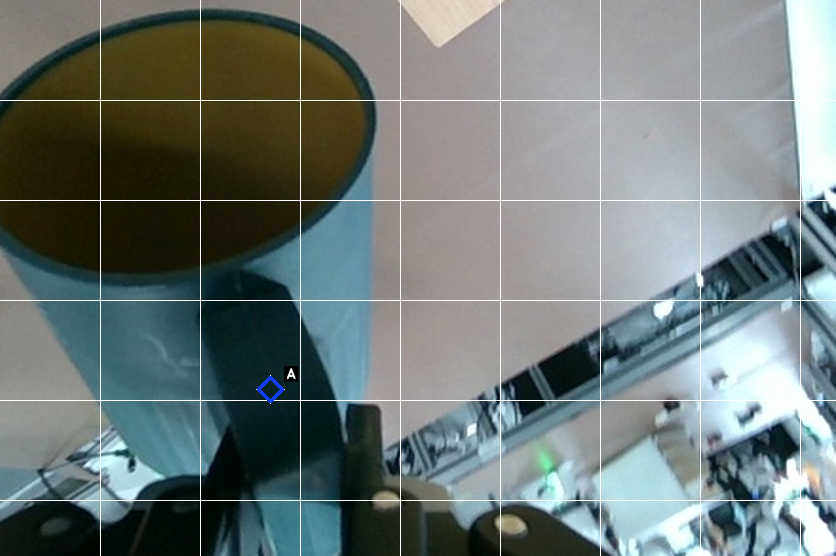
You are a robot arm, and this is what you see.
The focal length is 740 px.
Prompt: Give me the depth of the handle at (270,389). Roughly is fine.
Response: About 12 cm.

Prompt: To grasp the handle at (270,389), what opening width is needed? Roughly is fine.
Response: Probably around 2 cm.

